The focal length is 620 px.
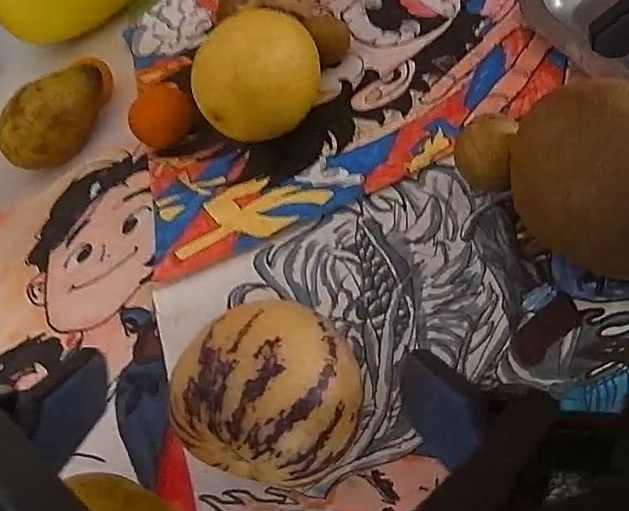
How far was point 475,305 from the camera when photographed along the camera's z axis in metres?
0.18

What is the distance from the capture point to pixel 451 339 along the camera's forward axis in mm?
178

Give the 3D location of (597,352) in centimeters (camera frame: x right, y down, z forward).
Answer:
(7.7, 2.7, 15.3)

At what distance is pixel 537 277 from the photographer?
6.91 inches

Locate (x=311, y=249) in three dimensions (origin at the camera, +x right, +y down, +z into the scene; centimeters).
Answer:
(-0.1, -0.2, 21.8)

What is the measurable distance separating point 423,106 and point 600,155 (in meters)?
0.11

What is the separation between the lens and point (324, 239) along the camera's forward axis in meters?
0.22

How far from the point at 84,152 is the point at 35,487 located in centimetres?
29.9

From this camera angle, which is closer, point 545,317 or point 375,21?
point 545,317

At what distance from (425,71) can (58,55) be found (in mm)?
320

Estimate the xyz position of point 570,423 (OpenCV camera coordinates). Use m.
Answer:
(0.042, 0.028, 0.092)

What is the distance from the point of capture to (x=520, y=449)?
8.3cm

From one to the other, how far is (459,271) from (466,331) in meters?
0.02

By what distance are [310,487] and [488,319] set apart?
0.231 ft

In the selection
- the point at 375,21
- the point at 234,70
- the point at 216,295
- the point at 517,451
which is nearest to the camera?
the point at 517,451

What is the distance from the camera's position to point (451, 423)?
11.4cm

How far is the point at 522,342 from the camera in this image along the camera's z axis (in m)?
0.17

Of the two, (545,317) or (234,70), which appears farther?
(234,70)

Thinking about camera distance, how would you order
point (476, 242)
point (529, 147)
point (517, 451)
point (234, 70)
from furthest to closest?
point (234, 70) → point (476, 242) → point (529, 147) → point (517, 451)

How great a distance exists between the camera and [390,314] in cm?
19.1

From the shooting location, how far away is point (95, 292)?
254 mm

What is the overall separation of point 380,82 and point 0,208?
0.24 metres

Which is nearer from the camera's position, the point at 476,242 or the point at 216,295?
the point at 476,242
